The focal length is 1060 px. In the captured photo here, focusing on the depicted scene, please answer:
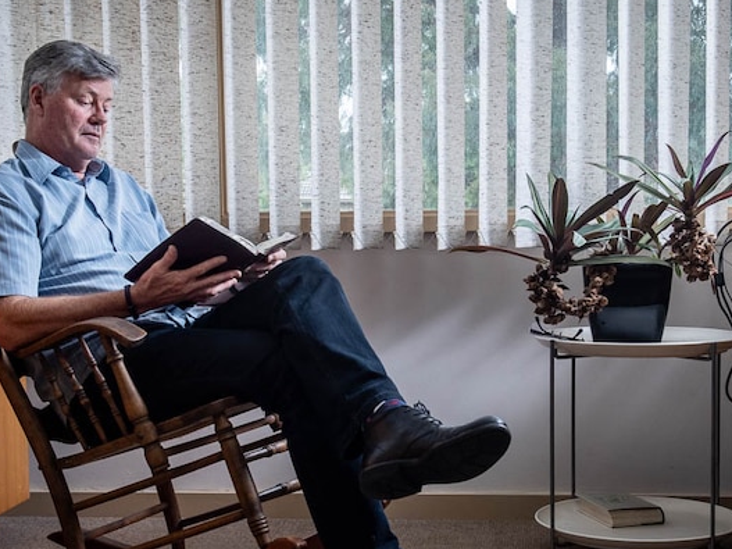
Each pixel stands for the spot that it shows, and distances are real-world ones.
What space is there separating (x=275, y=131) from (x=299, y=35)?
9.8 inches

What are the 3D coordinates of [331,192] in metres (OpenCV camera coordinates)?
(-0.09, -0.21, 2.68)

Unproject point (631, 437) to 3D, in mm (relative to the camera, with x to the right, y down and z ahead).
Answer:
(678, 415, 2680)

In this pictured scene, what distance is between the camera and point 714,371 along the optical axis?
218cm

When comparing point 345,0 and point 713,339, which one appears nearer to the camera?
point 713,339

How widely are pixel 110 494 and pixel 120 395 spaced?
0.20 metres

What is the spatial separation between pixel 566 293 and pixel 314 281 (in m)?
0.96

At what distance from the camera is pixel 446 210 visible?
264cm

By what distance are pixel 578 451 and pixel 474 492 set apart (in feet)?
0.95

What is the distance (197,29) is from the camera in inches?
106

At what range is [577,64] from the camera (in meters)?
2.60

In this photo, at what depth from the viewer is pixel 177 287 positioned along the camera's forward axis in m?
1.93

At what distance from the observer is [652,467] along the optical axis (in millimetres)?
2673

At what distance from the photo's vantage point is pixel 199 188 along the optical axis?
2.71 meters

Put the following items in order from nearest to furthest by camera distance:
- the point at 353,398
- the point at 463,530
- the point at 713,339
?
1. the point at 353,398
2. the point at 713,339
3. the point at 463,530

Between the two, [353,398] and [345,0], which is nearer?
[353,398]

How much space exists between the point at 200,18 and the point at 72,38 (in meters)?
0.33

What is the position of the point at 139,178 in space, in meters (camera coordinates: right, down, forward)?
(-0.57, -0.24, 2.69)

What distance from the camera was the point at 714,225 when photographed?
2.58 m

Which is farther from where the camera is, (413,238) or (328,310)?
(413,238)

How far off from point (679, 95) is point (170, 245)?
4.41 feet

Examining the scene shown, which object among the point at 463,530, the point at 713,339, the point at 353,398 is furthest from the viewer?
the point at 463,530

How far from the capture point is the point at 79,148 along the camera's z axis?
7.34 feet
